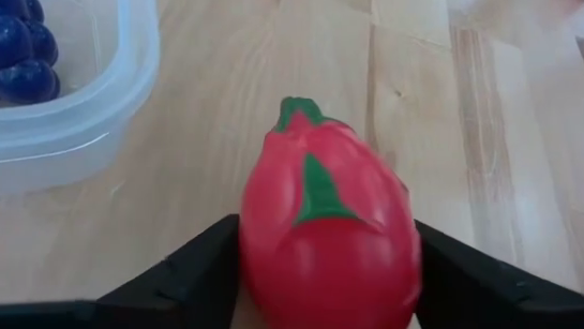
Input: Is the point at (390, 305) more in the foreground than the point at (424, 175)?
Output: yes
Input: If I'm looking through this camera, how far away is the point at (59, 239)?
Output: roughly 10.1 cm
Input: Can you tell if the point at (18, 72) is closer to the camera than the point at (452, 38)?
Output: yes
